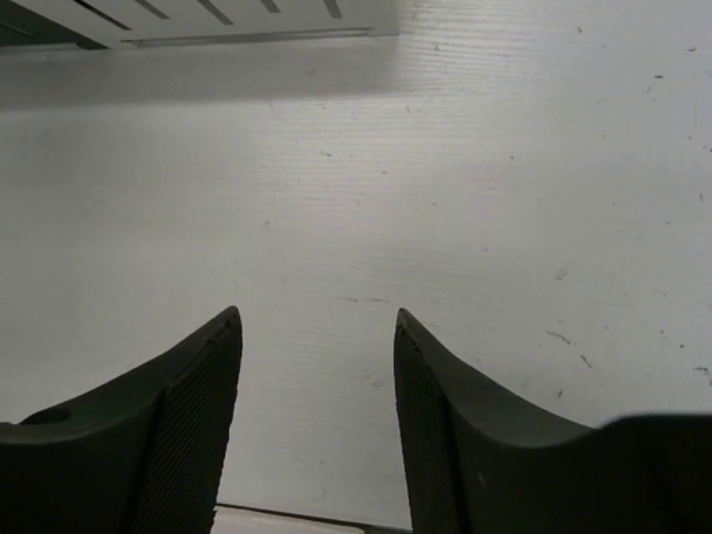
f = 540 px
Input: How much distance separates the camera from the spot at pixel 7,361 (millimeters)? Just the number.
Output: 389
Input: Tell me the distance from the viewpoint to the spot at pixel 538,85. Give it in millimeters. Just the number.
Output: 318
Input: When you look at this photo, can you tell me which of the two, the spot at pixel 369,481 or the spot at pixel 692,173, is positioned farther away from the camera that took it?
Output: spot at pixel 369,481
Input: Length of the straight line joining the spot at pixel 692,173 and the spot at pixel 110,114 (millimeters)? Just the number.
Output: 366
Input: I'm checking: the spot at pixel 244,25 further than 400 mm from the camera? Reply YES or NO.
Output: NO
